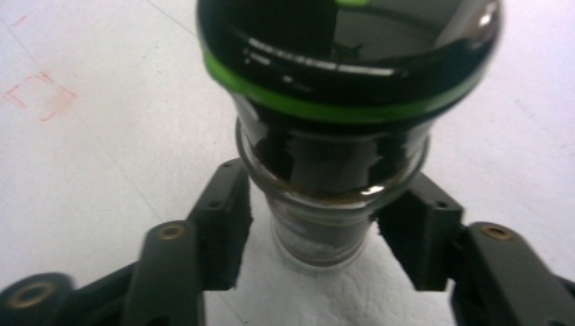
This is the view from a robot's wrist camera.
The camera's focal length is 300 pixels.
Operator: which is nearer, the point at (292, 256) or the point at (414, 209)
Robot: the point at (414, 209)
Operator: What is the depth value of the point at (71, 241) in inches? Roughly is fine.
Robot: 5 inches
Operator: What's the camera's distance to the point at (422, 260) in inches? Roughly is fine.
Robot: 3 inches
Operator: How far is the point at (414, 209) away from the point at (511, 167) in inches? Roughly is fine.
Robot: 4 inches
